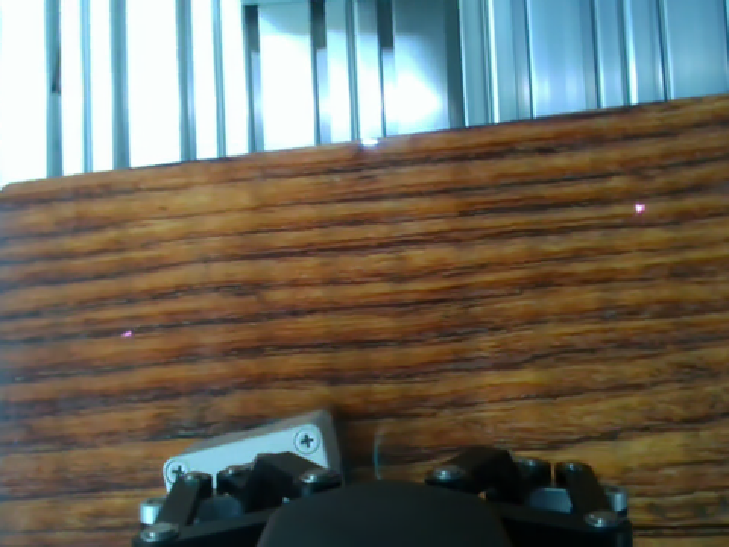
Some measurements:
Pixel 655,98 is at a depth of 378 millimetres.
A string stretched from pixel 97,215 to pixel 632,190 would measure 301 millimetres.
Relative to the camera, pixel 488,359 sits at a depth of 376 millimetres.
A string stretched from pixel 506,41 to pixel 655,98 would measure 89 millimetres.
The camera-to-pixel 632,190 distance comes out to 374 millimetres.
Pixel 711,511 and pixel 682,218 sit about 158 millimetres from each other.
